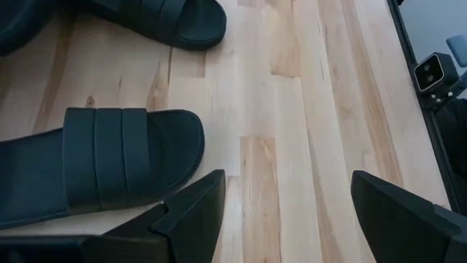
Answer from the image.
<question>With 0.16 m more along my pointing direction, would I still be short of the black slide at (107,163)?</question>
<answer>No.</answer>
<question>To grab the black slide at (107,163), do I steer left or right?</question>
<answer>Left.</answer>
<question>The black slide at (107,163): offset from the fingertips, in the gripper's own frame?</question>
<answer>0.148 m left; 0.047 m down; 0.110 m forward.</answer>
